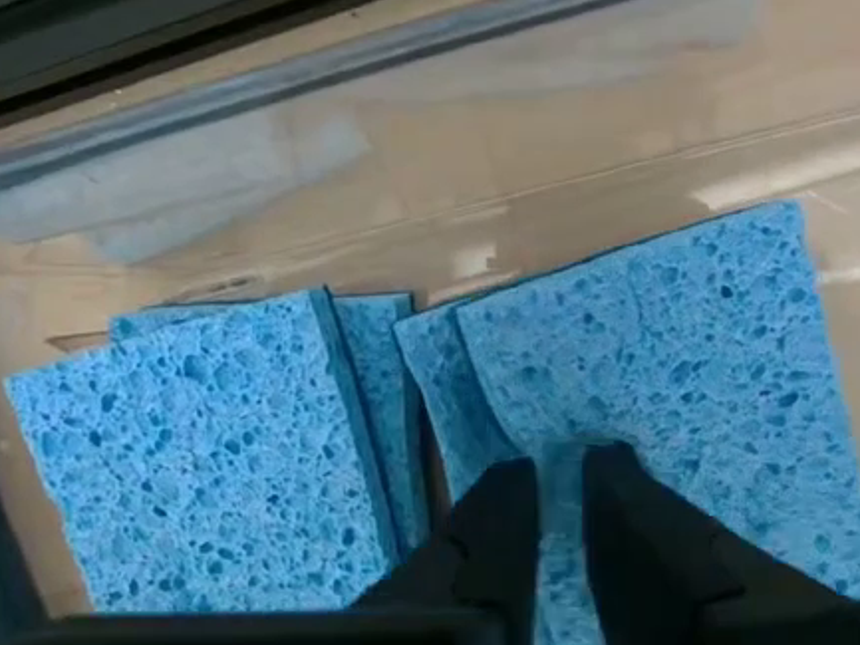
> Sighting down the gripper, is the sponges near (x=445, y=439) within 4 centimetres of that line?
Yes
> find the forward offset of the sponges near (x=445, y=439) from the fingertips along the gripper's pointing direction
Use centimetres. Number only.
0.7
